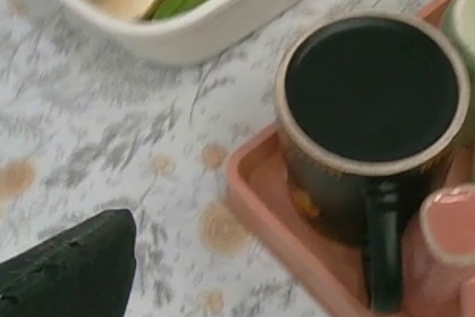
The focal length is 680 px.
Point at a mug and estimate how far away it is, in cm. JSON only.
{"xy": [371, 78], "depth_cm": 36.4}
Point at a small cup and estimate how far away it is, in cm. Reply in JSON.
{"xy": [459, 236], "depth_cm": 34.1}
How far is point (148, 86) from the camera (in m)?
0.52
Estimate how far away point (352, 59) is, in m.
0.37
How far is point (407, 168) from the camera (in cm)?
33.6
